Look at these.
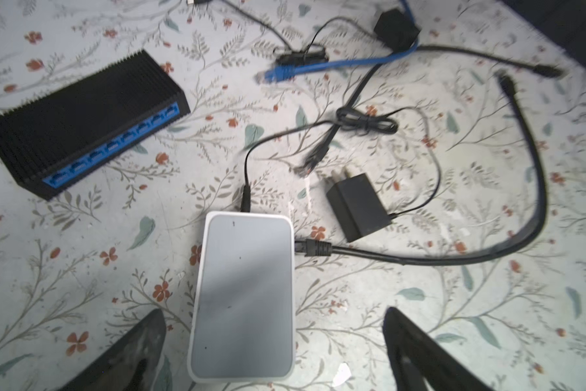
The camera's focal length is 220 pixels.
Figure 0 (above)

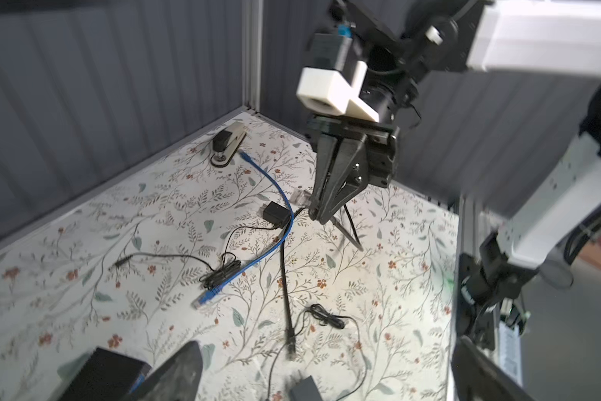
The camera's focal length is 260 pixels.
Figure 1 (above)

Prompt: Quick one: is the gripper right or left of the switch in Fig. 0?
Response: right

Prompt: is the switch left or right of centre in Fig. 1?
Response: left

